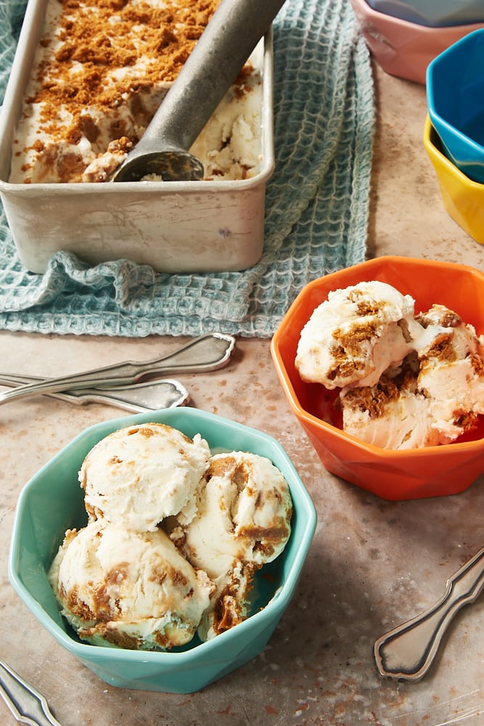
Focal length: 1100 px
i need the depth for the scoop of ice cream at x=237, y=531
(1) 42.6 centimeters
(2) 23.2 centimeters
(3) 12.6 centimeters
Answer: 1
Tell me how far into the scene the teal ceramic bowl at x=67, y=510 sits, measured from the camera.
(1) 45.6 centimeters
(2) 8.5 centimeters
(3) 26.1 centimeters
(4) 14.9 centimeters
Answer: 1
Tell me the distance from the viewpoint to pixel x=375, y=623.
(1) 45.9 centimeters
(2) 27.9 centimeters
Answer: 1
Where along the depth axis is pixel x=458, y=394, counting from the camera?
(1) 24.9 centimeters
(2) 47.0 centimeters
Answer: 2
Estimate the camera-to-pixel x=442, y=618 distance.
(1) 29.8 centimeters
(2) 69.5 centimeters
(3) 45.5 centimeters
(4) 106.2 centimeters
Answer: 3
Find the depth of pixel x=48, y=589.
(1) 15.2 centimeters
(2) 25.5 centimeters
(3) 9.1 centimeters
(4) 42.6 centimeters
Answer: 4
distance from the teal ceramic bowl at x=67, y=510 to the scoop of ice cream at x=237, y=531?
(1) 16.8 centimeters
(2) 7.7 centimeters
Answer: 2
